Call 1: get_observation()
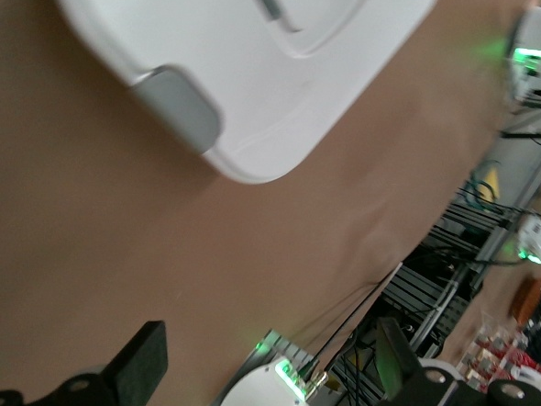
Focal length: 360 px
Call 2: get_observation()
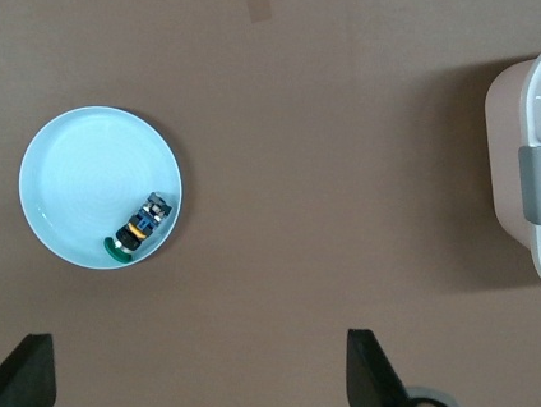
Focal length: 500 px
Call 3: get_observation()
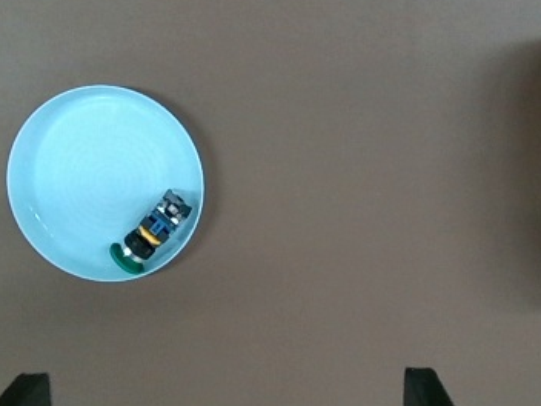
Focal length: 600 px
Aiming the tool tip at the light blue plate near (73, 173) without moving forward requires 0.177 m left and 0.011 m up.
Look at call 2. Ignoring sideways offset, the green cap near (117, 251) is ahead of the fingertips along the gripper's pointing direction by 0.378 m.
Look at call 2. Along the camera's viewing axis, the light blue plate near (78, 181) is 0.568 m out.
